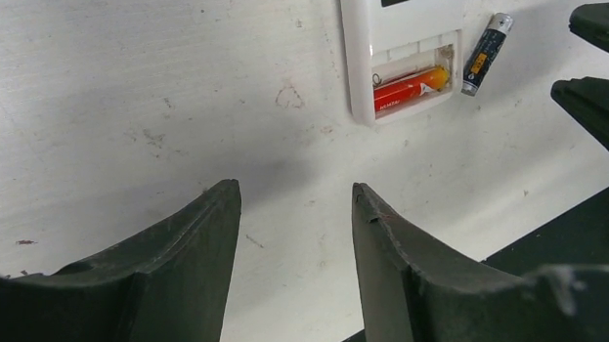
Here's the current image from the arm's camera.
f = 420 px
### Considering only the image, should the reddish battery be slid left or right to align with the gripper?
left

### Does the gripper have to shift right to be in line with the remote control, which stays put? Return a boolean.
True

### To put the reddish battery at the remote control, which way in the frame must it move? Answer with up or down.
up

